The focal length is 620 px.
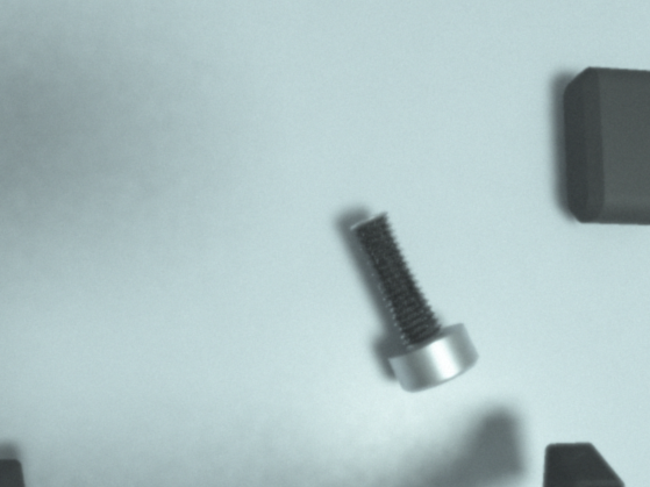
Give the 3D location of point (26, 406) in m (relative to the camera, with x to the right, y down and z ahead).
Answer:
(-0.067, 0.036, 0.139)

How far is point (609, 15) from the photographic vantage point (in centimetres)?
17.1

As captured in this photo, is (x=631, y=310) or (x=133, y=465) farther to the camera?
(x=631, y=310)

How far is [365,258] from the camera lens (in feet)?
0.503

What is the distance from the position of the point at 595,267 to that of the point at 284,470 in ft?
0.305

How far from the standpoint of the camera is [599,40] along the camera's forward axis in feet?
0.557

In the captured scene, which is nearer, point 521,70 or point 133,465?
point 133,465

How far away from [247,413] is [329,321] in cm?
2.9

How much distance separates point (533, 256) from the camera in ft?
0.521

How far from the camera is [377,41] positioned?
16.2 cm

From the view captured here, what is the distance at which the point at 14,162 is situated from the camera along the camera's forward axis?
146 millimetres

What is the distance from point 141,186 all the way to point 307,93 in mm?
47

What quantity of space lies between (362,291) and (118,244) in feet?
0.194

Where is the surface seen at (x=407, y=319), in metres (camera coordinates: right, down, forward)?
(0.018, 0.017, 0.139)

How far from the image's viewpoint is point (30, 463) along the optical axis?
0.450ft

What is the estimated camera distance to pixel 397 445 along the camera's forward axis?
14.8 centimetres
